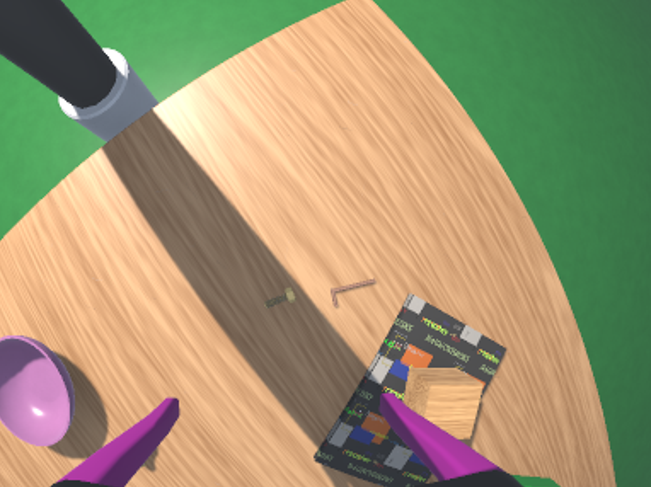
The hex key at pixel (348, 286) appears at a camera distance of 13.6 inches.
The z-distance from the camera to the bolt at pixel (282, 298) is 13.0 inches.
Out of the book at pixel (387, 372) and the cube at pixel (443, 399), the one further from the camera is the book.
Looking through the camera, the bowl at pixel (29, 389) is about 11.5 inches away.
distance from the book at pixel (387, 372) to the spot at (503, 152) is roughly 41.4 inches
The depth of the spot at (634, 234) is 47.7 inches.
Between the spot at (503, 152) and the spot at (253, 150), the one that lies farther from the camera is the spot at (503, 152).
